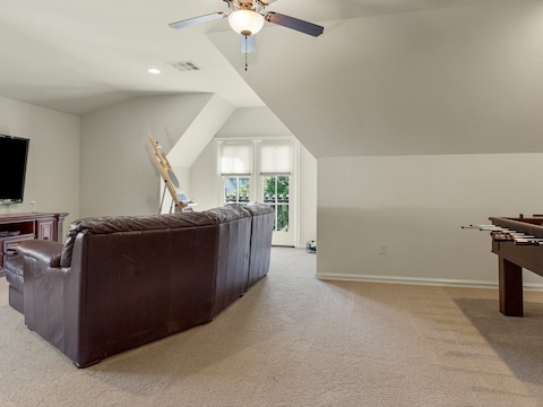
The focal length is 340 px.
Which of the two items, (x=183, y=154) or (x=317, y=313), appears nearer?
(x=317, y=313)

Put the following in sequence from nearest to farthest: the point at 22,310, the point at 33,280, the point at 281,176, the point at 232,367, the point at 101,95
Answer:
1. the point at 232,367
2. the point at 33,280
3. the point at 22,310
4. the point at 101,95
5. the point at 281,176

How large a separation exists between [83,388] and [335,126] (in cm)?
325

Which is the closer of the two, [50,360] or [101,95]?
[50,360]

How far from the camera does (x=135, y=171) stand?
584 cm

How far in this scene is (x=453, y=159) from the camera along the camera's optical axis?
391 cm

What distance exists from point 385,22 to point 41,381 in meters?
3.54

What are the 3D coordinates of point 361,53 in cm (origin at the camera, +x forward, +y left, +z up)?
(313, -85, 141)

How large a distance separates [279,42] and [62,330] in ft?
9.48

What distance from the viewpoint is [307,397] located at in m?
1.87

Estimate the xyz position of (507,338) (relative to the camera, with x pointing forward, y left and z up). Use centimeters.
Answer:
(253, -176, -100)

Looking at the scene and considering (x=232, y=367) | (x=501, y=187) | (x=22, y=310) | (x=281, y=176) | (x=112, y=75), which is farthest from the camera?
(x=281, y=176)

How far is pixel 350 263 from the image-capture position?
4235mm

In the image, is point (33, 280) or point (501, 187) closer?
point (33, 280)

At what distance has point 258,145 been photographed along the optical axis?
21.7 ft

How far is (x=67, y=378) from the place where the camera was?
6.82ft

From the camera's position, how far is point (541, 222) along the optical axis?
2.87m

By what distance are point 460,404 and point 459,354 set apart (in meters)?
0.59

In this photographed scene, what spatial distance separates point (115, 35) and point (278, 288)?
3.11m

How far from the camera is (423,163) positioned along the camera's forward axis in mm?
4001

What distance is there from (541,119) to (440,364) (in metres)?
2.74

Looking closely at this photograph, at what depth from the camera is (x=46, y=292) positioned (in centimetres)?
241

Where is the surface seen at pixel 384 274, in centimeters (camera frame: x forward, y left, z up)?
(415, -138, -86)
